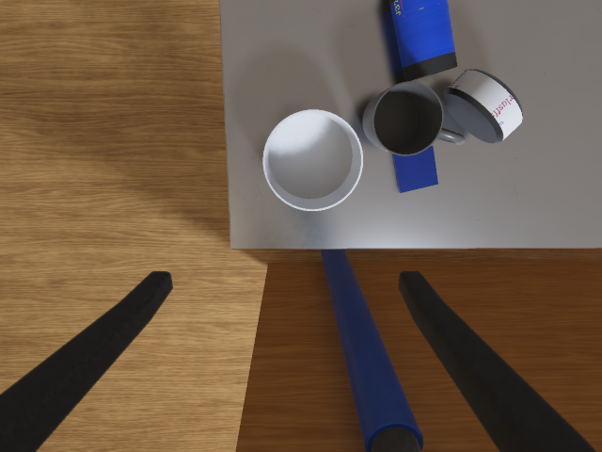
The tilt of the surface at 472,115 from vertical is 0 degrees.
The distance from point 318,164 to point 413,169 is 119 mm.
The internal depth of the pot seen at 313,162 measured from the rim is 60 mm.
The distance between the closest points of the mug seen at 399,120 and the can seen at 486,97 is 18 mm.
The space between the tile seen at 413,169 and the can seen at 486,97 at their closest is 40 mm.
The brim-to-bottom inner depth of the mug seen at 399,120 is 67 mm.
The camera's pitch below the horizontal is 75 degrees.
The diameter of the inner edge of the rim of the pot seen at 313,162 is 106 mm.
